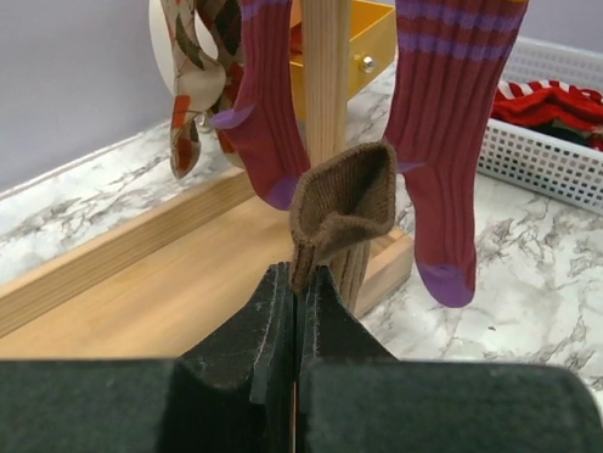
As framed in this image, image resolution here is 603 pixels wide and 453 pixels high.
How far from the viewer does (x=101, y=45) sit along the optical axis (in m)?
0.652

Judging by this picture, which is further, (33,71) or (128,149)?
(128,149)

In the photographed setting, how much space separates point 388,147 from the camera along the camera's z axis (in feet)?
0.478

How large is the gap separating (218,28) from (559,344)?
1.450ft

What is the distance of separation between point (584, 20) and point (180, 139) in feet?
2.094

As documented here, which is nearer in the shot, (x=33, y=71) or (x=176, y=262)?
(x=176, y=262)

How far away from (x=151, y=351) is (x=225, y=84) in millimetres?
268

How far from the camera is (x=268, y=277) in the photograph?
129mm

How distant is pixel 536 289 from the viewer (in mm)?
504

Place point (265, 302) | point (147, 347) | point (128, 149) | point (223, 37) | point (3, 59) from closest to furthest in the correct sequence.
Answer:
1. point (265, 302)
2. point (223, 37)
3. point (147, 347)
4. point (3, 59)
5. point (128, 149)

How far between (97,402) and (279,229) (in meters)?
0.544

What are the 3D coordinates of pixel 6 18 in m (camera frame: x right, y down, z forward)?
(-0.345, -0.243, 0.563)

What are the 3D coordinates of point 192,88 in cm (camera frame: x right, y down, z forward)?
(-10.6, -13.5, 46.8)

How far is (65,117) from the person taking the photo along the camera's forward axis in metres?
0.672

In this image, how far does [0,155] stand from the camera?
642 millimetres

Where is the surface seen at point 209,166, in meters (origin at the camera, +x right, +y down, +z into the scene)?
(-0.130, -0.086, 0.685)

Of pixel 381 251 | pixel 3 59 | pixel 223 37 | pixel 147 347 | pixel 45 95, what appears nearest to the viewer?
pixel 223 37

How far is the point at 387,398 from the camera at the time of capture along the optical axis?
33 mm

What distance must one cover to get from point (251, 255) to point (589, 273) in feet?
1.248

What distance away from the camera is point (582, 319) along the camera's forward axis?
47.4 cm

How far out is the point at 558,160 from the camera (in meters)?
0.544

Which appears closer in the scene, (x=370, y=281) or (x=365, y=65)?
(x=370, y=281)

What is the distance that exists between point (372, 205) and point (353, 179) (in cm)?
1.0
